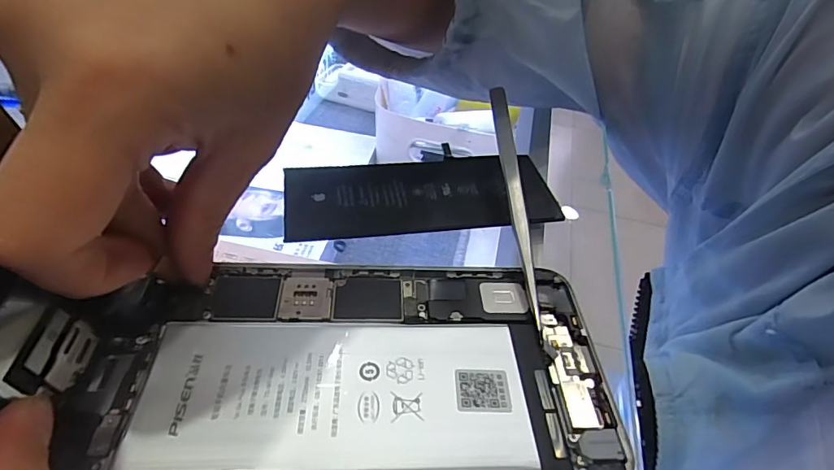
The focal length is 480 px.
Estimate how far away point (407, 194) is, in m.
0.210
